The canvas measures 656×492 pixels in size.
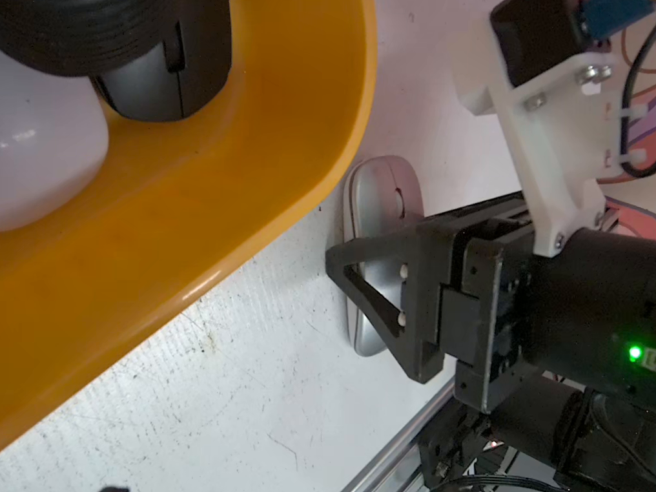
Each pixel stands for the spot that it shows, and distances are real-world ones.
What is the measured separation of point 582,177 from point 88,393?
0.213m

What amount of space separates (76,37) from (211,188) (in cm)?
7.6

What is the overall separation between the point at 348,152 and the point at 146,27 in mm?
70

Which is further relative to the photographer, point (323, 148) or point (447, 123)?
point (447, 123)

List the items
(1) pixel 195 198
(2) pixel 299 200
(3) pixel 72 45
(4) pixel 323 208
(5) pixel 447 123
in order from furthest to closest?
(5) pixel 447 123
(4) pixel 323 208
(1) pixel 195 198
(2) pixel 299 200
(3) pixel 72 45

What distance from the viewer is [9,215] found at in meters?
0.121

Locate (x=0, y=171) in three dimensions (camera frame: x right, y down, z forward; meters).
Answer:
(-0.092, -0.020, 0.114)

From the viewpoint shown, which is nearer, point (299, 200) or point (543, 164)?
point (299, 200)

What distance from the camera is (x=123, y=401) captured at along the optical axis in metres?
0.172

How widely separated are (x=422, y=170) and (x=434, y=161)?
13 mm

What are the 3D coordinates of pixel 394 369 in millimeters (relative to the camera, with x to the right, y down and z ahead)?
(44, 80, 300)

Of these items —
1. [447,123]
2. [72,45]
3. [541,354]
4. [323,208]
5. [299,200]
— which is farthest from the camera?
[447,123]

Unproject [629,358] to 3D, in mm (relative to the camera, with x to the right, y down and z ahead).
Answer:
(106, 38, 165)

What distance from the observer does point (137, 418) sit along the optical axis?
0.177 metres

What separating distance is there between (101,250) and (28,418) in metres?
0.067

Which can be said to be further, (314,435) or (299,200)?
(314,435)

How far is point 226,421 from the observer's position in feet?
0.688

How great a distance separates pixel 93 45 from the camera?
0.102m

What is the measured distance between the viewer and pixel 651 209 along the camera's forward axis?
0.543 m

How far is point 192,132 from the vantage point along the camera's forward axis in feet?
0.570

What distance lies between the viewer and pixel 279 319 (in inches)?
8.80

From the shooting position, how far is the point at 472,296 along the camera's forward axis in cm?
17.6

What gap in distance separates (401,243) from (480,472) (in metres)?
0.303
